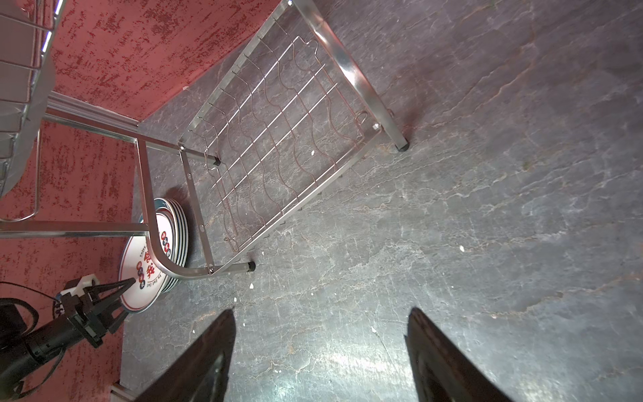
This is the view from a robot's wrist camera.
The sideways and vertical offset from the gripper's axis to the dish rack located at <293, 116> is 4.5 centimetres left and 2.9 centimetres up.
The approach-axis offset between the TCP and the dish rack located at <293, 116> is 34.9 centimetres.
